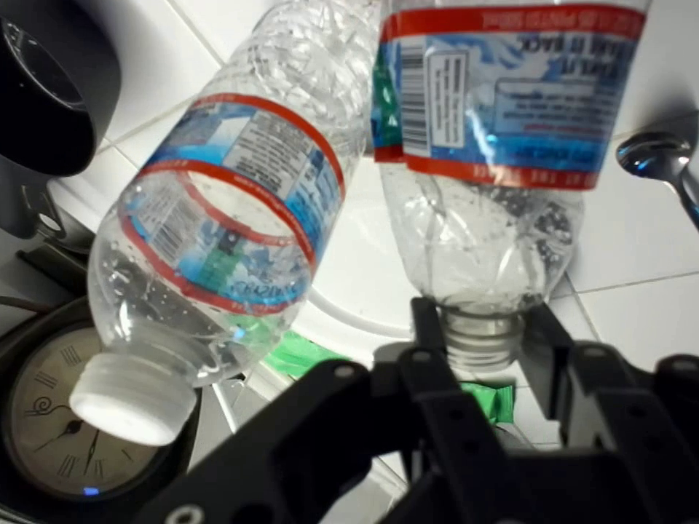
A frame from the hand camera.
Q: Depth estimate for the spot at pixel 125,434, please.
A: The camera is 14.5 centimeters from the spot at pixel 125,434.
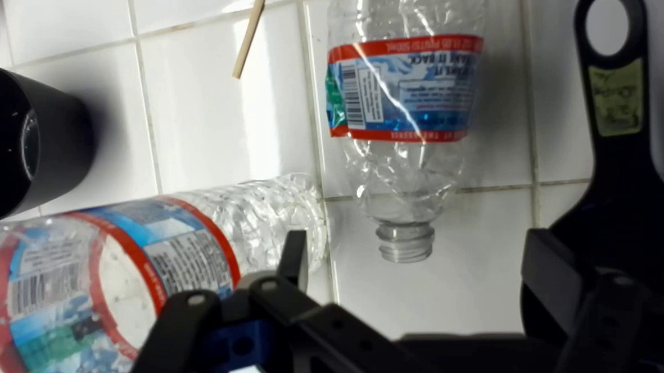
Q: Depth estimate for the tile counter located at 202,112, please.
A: The camera is 25.9 centimeters from the tile counter located at 202,112.
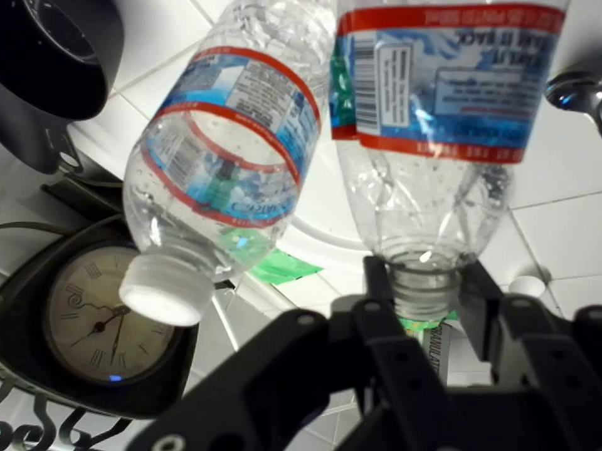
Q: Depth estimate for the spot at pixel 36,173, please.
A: The camera is 46.0 centimeters from the spot at pixel 36,173.
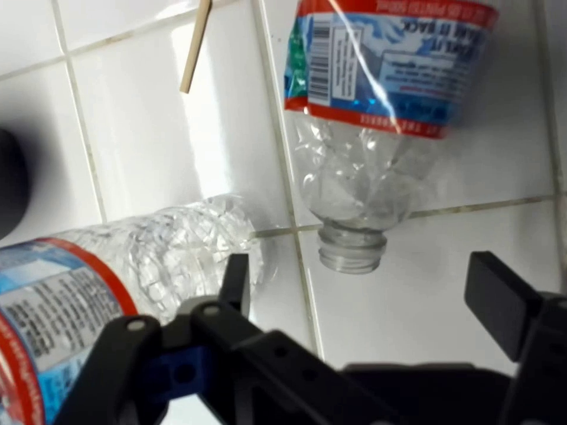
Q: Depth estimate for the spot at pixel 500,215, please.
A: The camera is 18.3 centimeters from the spot at pixel 500,215.
